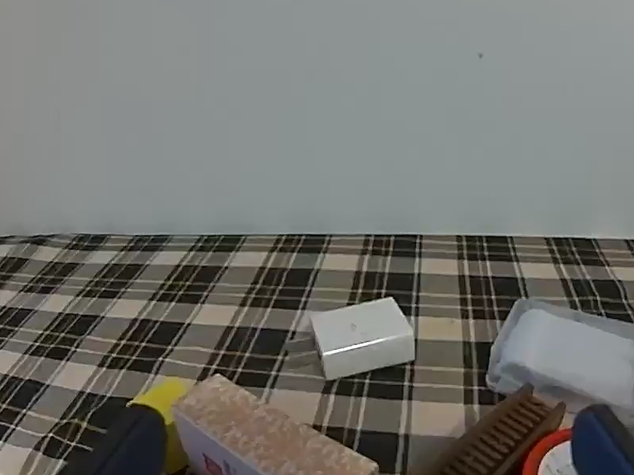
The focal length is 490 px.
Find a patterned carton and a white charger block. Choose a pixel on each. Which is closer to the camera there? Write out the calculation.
Patterned carton: at (274, 463), depth ≈ 14.7 cm
White charger block: at (364, 337), depth ≈ 24.1 cm
Comparison: 14.7 < 24.1
Answer: patterned carton
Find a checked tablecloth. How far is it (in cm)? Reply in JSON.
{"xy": [7, 331], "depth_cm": 28.1}
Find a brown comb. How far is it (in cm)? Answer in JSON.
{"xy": [474, 471], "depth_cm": 17.3}
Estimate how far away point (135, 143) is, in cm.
37.4
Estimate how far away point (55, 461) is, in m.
0.189
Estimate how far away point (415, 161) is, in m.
0.359
